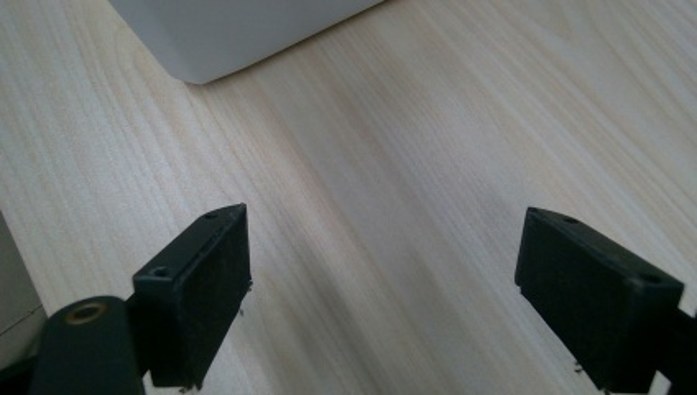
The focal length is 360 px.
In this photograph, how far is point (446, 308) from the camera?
0.13 m

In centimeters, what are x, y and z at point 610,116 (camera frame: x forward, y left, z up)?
(15.3, -11.4, 3.6)

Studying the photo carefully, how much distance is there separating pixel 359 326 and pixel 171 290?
7.9cm

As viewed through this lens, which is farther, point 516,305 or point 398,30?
point 398,30

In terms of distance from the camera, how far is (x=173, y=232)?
0.435 feet

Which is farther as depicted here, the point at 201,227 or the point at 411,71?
the point at 411,71

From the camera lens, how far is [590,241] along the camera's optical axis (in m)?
0.08

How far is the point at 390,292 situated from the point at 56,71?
0.16 metres

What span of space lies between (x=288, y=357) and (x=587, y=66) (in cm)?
17.5

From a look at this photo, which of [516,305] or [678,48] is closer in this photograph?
[516,305]

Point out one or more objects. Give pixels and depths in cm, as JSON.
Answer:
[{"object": "box", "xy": [237, 32], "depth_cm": 12.5}]

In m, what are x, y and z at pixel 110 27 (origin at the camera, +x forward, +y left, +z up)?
(0.153, 0.102, 0.074)

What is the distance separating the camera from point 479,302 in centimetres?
13.1

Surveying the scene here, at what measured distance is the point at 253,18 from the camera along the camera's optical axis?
12.4 centimetres

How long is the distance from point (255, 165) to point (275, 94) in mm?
32

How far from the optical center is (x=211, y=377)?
12.1cm

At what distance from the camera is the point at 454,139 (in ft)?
0.48

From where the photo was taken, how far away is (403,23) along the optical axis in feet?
0.53
